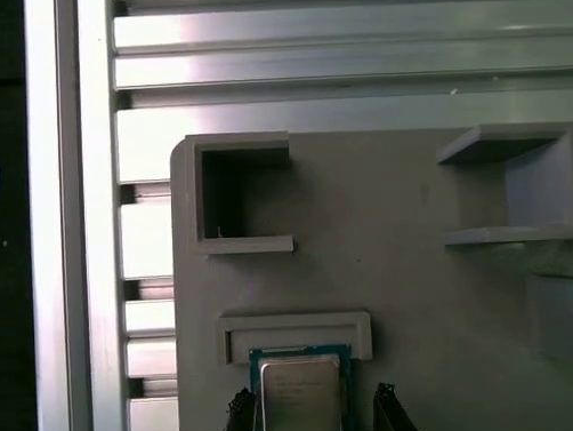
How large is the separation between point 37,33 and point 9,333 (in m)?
1.040

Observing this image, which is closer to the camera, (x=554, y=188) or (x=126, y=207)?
(x=554, y=188)

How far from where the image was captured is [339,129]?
19.0 centimetres

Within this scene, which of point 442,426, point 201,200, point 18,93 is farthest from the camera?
point 18,93

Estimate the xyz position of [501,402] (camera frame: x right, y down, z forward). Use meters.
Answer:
(0.086, 0.075, 0.176)

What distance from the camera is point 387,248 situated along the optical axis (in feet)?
0.590

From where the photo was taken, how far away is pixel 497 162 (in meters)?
0.182

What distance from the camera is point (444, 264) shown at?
0.179 meters

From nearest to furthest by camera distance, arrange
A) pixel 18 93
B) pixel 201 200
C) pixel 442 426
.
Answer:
pixel 201 200 → pixel 442 426 → pixel 18 93

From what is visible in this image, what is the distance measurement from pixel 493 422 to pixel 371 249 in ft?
0.277

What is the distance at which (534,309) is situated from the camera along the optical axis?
176 mm

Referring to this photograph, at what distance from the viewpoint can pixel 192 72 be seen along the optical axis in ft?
0.633

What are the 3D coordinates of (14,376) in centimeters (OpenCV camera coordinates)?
(-62.1, 36.7, 101.1)

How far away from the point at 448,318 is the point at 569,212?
0.199 ft

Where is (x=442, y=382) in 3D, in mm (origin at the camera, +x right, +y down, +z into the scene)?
(62, 66, 176)

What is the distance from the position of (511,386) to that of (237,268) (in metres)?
0.120

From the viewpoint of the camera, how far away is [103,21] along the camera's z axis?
194 millimetres

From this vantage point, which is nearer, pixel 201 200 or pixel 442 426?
pixel 201 200

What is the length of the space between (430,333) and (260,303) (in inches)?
2.71

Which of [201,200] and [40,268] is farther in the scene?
[40,268]

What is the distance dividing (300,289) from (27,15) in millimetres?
163

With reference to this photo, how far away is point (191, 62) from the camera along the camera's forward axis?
19.3 centimetres

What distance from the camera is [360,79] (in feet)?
0.634
